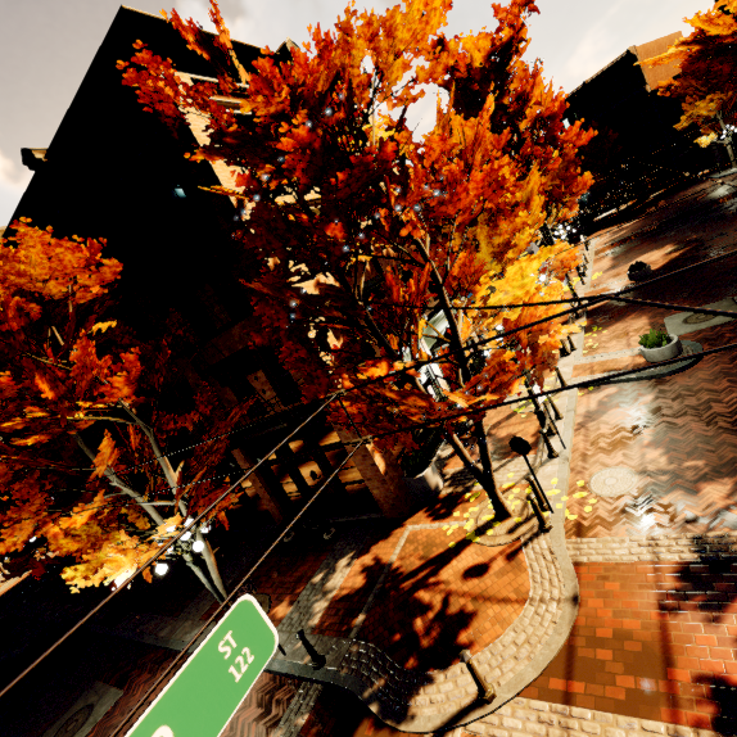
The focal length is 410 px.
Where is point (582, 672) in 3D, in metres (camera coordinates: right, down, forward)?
(3.17, 4.47, 6.09)

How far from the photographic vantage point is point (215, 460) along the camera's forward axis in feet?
30.4

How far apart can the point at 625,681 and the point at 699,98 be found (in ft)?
151

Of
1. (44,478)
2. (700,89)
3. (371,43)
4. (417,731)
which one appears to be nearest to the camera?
(371,43)

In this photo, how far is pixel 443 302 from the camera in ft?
27.8

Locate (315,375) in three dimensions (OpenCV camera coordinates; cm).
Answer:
(-99, 12, 774)

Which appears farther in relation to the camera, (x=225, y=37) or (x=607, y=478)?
(x=607, y=478)

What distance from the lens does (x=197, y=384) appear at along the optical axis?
1405cm

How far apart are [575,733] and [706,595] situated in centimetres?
282

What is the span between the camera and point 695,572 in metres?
6.52

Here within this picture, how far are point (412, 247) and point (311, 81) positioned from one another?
11633 millimetres

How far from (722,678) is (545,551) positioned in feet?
10.6

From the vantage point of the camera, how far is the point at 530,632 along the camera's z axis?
7007mm

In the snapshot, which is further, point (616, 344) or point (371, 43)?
point (616, 344)

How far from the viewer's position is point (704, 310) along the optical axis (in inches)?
79.7

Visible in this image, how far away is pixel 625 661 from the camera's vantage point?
5.92 metres

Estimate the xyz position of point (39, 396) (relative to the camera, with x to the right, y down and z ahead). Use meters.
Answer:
(-7.31, 0.60, 9.34)

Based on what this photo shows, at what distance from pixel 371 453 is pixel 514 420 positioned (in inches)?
212

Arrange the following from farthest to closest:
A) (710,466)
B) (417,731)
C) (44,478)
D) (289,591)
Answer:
(44,478) > (289,591) > (710,466) > (417,731)

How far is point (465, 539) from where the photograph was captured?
9747mm

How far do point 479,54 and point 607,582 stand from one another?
82.1 feet

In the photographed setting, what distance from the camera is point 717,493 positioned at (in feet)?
24.8
